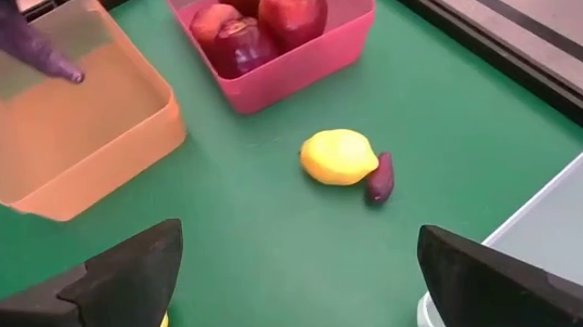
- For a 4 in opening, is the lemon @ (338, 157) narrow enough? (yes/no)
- Yes.
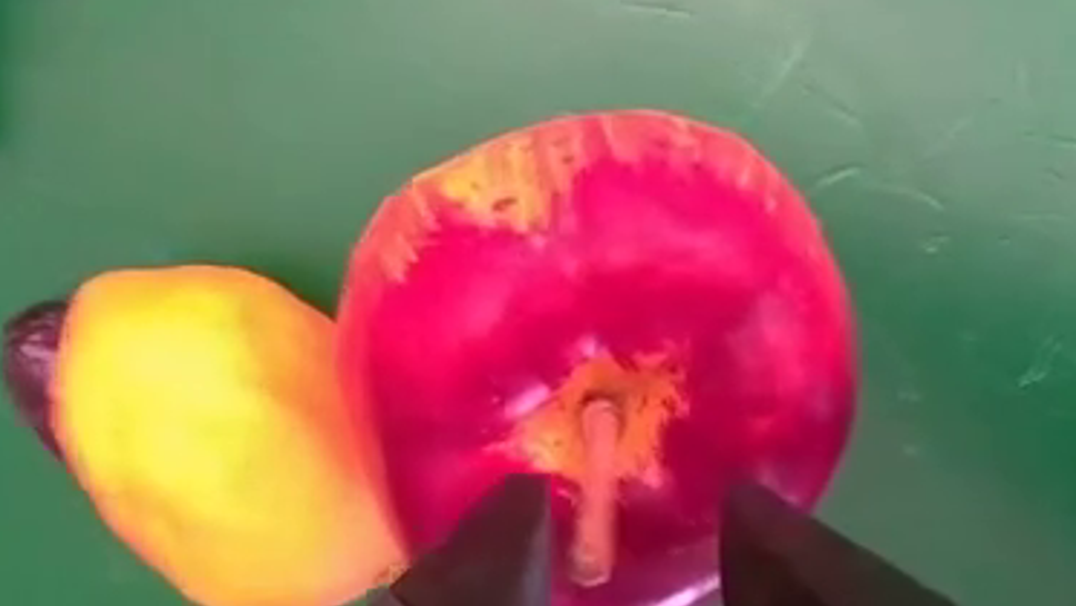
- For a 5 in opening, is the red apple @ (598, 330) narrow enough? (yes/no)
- Yes.
